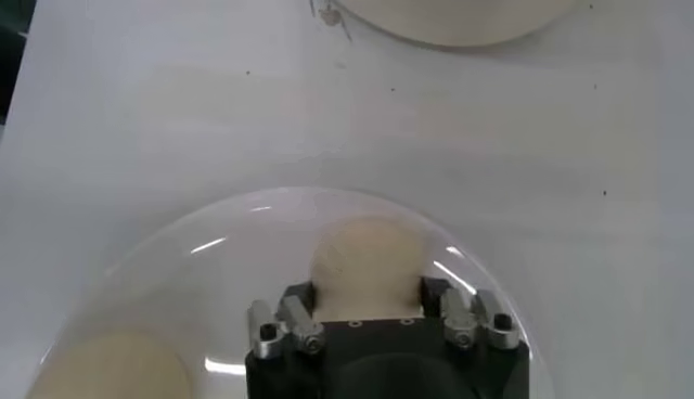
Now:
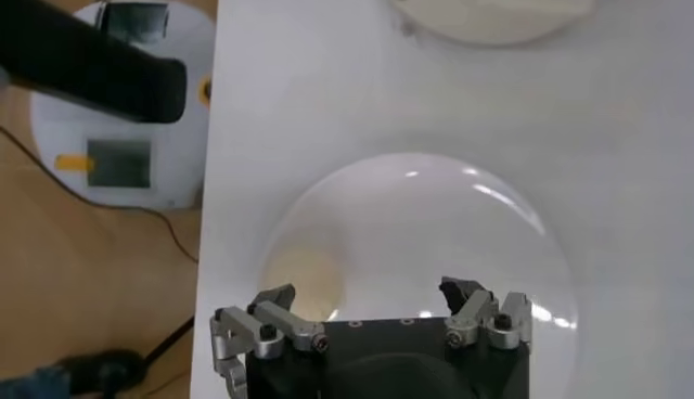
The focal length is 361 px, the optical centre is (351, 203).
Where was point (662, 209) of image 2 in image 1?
[666, 277]
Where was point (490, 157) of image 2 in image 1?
[441, 198]
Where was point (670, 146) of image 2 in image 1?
[670, 193]
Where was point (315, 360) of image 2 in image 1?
on the gripper
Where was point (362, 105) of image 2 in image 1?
[261, 116]
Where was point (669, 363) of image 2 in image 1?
out of view
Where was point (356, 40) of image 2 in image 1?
[258, 26]
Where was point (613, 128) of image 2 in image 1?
[599, 165]
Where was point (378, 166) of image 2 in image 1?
[274, 206]
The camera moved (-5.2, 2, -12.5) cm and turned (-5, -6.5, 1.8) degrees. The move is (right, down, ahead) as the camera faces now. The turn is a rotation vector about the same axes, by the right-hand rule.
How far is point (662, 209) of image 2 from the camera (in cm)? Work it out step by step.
Match in image 1: (666, 277)
Lens distortion: small
Without the rotation = (666, 277) rotated by (5, 6.5, -1.8) degrees = (743, 240)
Parallax in x = 743 - 662 = 81 px
Pixels from centre = 743 - 351 = 392 px
Depth = (focal length * move right - pixels from centre * move ahead) / parallax = (361 * (-5.2) - 392 * (-12.5)) / 81 = (-1877.2 - (-4900)) / 81 = 3022.8 / 81 = 37.3 cm
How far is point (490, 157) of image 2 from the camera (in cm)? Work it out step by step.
Match in image 1: (441, 198)
Lens distortion: small
Without the rotation = (441, 198) rotated by (5, 6.5, -1.8) degrees = (486, 162)
Parallax in y = 162 - 157 = 5 px, too small to triangulate
Estimated depth ~ 38.7 cm
